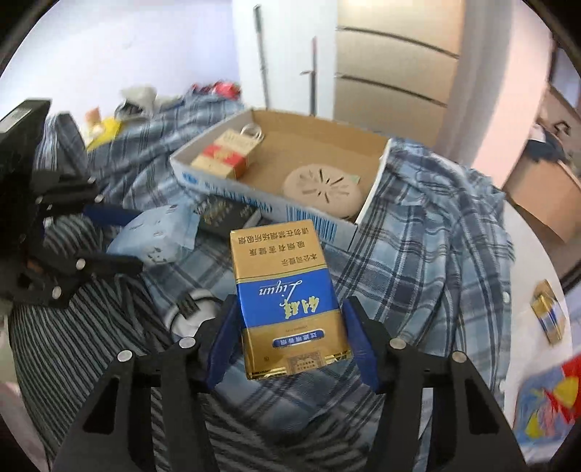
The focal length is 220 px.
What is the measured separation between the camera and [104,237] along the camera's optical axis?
19.8cm

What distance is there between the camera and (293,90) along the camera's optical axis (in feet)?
4.57

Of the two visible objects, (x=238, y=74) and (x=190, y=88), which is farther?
(x=238, y=74)

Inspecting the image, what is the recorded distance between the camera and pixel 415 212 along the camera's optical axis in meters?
0.23

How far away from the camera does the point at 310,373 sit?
0.14 meters

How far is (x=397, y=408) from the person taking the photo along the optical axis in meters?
0.04

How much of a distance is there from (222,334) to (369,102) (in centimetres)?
107.4

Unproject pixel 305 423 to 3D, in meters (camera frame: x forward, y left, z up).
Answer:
(0.108, -0.010, -0.116)

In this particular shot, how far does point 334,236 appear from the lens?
0.20 meters

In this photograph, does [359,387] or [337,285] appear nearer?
[359,387]

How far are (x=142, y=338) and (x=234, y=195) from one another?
0.536 ft

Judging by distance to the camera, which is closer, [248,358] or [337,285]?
[248,358]

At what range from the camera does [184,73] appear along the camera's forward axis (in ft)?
6.76

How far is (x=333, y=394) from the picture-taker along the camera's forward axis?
130 mm

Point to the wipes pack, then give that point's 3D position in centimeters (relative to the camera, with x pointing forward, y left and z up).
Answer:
(153,236), at (12.7, 9.0, 0.4)

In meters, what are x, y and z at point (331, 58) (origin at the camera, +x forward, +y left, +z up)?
(1.055, -0.268, 1.181)

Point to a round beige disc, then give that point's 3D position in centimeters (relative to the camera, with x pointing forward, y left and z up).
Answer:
[323, 191], at (21.9, -3.4, 5.2)

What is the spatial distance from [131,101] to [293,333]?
1.880 feet

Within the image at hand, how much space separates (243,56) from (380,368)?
77.77 inches
